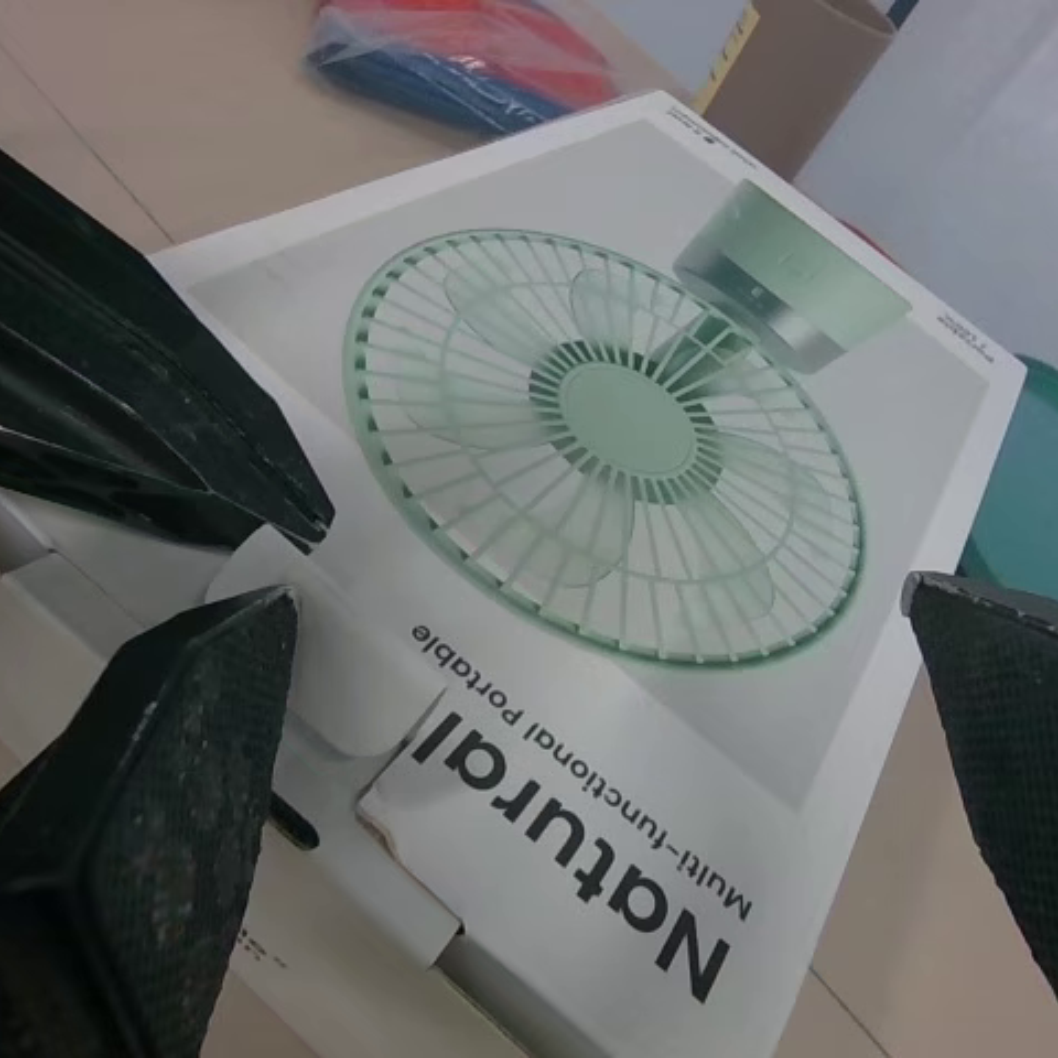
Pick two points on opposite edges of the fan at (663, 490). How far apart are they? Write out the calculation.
Real span ≈ 9.4 cm
Edge pixels: (362, 293), (840, 605)
Span in pixels = √((840 - 362)² + (605 - 293)²) = 571 px
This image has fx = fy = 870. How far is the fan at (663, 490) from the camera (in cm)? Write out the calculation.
Depth = focal length · real span / span in pixels = 870 · 9.4 / 571 = 14.3 cm
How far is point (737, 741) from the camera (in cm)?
11.9
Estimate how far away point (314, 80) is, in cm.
32.0
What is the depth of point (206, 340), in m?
0.099
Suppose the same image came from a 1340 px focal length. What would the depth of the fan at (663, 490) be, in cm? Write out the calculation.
Depth = focal length · real span / span in pixels = 1340 · 9.4 / 571 = 22.1 cm
